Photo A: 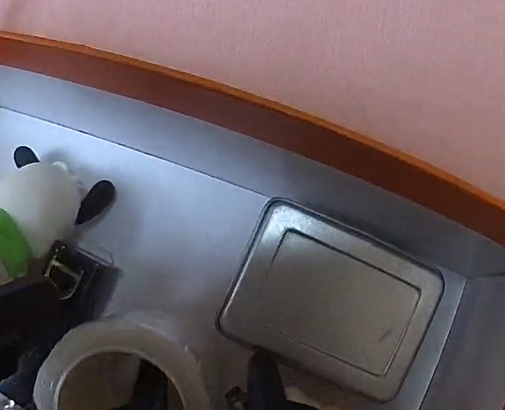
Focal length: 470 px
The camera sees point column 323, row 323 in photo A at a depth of 0.117 metres.
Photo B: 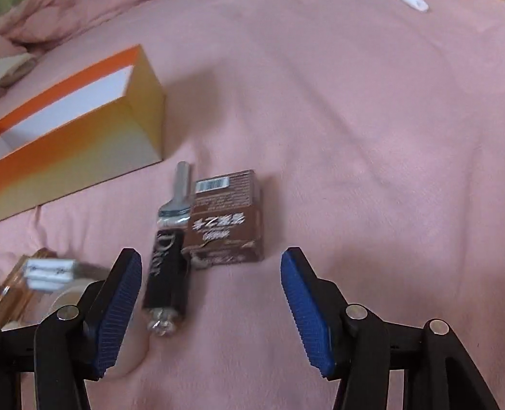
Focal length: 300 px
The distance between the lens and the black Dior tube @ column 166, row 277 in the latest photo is 0.149 metres.
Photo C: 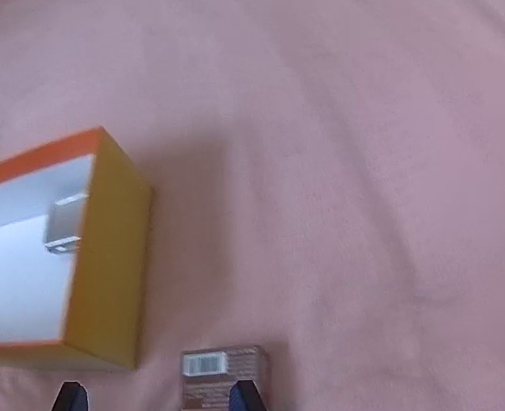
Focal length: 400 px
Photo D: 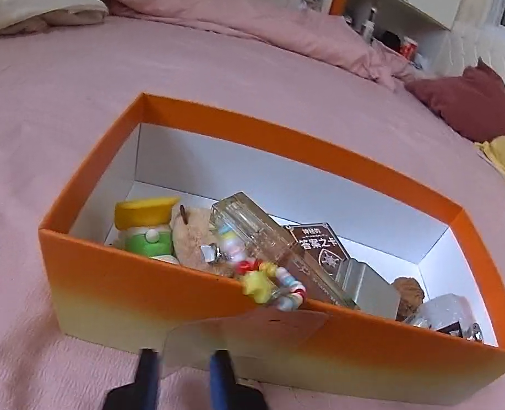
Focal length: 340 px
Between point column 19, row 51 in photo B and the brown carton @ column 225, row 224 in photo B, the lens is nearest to the brown carton @ column 225, row 224 in photo B.
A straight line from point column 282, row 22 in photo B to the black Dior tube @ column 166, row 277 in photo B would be 0.369 metres long.
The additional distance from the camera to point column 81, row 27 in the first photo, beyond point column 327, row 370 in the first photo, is 0.029 metres.
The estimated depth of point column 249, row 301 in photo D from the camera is 0.099 metres.
